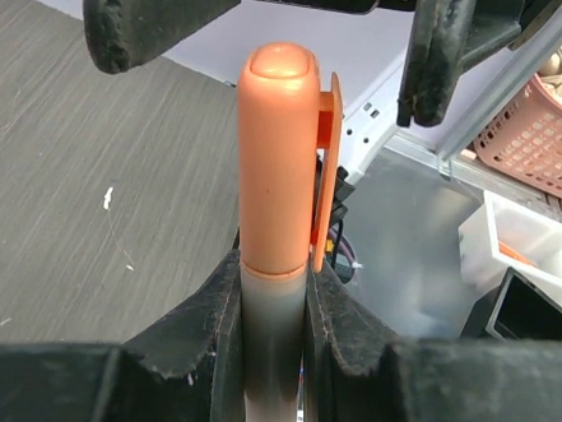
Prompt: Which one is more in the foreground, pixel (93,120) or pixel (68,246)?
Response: Pixel (68,246) is in front.

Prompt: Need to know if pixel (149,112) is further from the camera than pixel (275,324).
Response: Yep.

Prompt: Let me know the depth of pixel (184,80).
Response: 72.9 centimetres from the camera.

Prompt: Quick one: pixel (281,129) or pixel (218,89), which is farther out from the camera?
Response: Looks like pixel (218,89).

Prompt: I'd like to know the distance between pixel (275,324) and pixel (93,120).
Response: Close to 57.7 centimetres.

